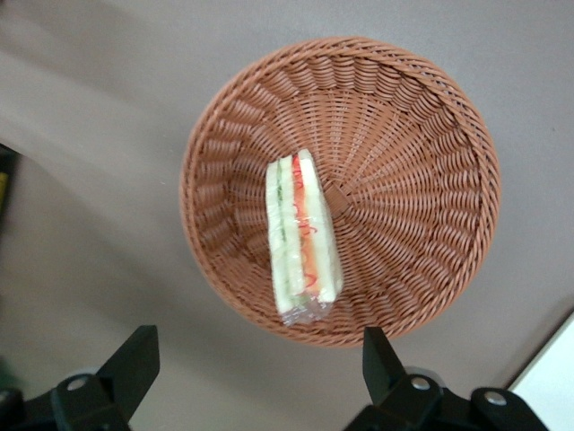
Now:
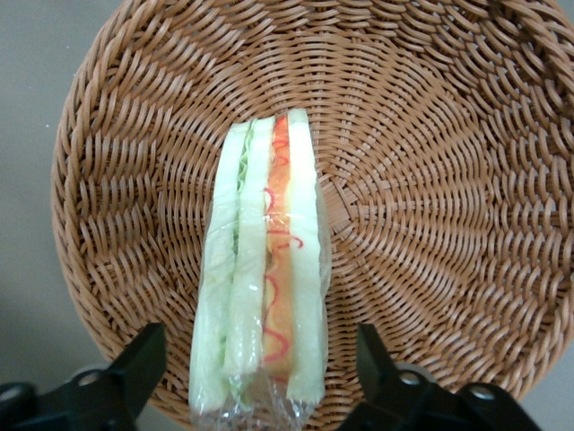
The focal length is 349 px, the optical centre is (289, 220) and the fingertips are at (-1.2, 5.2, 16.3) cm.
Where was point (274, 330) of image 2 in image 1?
[308, 273]
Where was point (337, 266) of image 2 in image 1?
[348, 231]
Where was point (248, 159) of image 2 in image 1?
[281, 186]
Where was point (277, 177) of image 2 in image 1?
[298, 196]
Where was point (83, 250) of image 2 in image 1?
[205, 251]
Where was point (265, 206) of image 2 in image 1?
[294, 214]
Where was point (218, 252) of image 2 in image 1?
[276, 242]
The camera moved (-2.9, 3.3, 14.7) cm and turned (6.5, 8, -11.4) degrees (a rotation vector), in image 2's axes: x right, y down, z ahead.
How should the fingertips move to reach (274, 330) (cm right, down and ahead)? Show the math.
Match in image 1: (308, 273)
Lens distortion: small
With the camera's turn undone = (308, 273) rotated by (-6.5, -8, 11.4) degrees = (244, 312)
Parallax in x = 244 - 274 = -30 px
Pixels from centre = 244 - 289 = -45 px
Depth = (focal length * move right - pixels from centre * move ahead) / parallax = (349 * (-2.9) - (-45) * 14.7) / (-30) = (-1012.1 - (-661.5)) / (-30) = -350.6 / (-30) = 11.7 cm
Right of the camera = (x - centre x) * depth / focal length = (274 - 289) * 11.7 / 349 = -0.5 cm
Down from the camera = (y - centre y) * depth / focal length = (330 - 220) * 11.7 / 349 = 3.7 cm
From the fingertips = (right, down, depth) - fingertips = (-0.5, 3.7, 11.7) - (-1.2, 5.2, 16.3) = (0.7, -1.5, -4.6) cm
If I closed now, would that point be between the fingertips? no
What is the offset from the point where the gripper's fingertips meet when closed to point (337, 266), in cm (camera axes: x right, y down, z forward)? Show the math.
Match in image 1: (348, 231)
Lens distortion: small
With the camera's turn undone = (348, 231) rotated by (-6.5, -8, 11.4) degrees = (292, 277)
Parallax in x = 292 - 337 = -45 px
Pixels from centre = 292 - 289 = 3 px
Depth = (focal length * move right - pixels from centre * move ahead) / parallax = (349 * (-2.9) - 3 * 14.7) / (-45) = (-1012.1 - 44.1) / (-45) = -1056.2 / (-45) = 23.5 cm
Right of the camera = (x - centre x) * depth / focal length = (337 - 289) * 23.5 / 349 = 3.2 cm
Down from the camera = (y - centre y) * depth / focal length = (266 - 220) * 23.5 / 349 = 3.1 cm
From the fingertips = (right, down, depth) - fingertips = (3.2, 3.1, 23.5) - (-1.2, 5.2, 16.3) = (4.4, -2.1, 7.2) cm
If I closed now, would that point be between the fingertips? no
